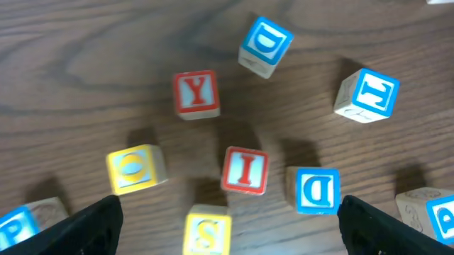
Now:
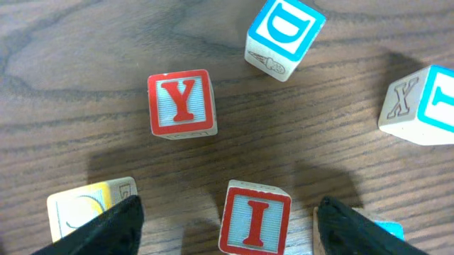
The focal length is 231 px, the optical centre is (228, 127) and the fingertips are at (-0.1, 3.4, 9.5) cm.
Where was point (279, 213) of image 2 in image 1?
[261, 163]
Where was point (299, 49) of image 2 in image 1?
[275, 56]
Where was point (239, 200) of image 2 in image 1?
[235, 155]
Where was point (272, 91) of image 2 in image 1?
[259, 86]
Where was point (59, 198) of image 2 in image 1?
[116, 156]
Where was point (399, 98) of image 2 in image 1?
[345, 90]
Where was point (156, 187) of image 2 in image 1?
[176, 154]
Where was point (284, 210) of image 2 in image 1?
[264, 161]
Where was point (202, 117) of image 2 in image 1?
[211, 101]
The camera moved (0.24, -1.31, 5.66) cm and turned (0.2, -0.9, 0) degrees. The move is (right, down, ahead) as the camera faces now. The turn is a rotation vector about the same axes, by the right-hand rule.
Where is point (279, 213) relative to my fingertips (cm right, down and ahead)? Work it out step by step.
Same point in image 1: (261, 163)
Lens distortion: small
Without the rotation = (261, 163) rotated by (-0.2, 0.9, 0) degrees = (265, 164)
Parallax in y = 164 - 213 = -49 px
Pixels from centre = 164 - 127 = 37 px
Depth = (focal length * move down - pixels from centre * move ahead) / parallax = (231 * (-1.31) - 37 * 5.66) / (-49) = (-302.61 - 209.42) / (-49) = -512.03 / (-49) = 10.4 cm
Right of the camera = (x - centre x) * depth / focal length = (279 - 228) * 10.4 / 231 = 2.3 cm
Down from the camera = (y - centre y) * depth / focal length = (213 - 127) * 10.4 / 231 = 3.9 cm
From the fingertips = (right, down, depth) - fingertips = (2.3, 3.9, 10.4) - (-0.1, 3.4, 9.5) = (2.4, 0.5, 0.9) cm
Between the fingers? maybe
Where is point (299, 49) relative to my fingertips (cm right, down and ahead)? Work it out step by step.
Same point in image 1: (275, 56)
Lens distortion: small
Without the rotation = (275, 56) rotated by (-0.2, 0.9, 0) degrees = (279, 57)
Parallax in x = 279 - 299 = -20 px
Pixels from centre = 279 - 228 = 51 px
Depth = (focal length * move right - pixels from centre * move ahead) / parallax = (231 * 0.24 - 51 * 5.66) / (-20) = (55.44 - 288.66) / (-20) = -233.22 / (-20) = 11.7 cm
Right of the camera = (x - centre x) * depth / focal length = (299 - 228) * 11.7 / 231 = 3.6 cm
Down from the camera = (y - centre y) * depth / focal length = (49 - 127) * 11.7 / 231 = -4.0 cm
From the fingertips = (right, down, depth) - fingertips = (3.6, -4.0, 11.7) - (-0.1, 3.4, 9.5) = (3.7, -7.4, 2.2) cm
Between the fingers? no
